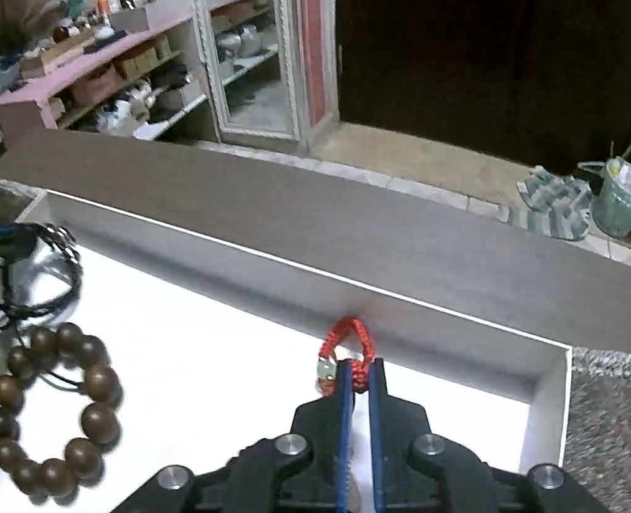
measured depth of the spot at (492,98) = 1372 mm
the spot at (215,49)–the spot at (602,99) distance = 1611 mm
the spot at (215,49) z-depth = 1446 mm
